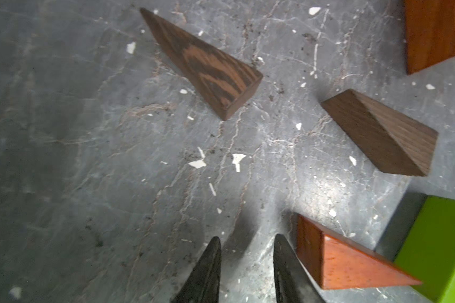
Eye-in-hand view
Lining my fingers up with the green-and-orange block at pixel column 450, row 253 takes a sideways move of 11.7 cm to the right.
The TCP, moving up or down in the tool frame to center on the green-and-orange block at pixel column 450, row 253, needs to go 0.9 cm down.
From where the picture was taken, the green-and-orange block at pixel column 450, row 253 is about 10.2 cm away.
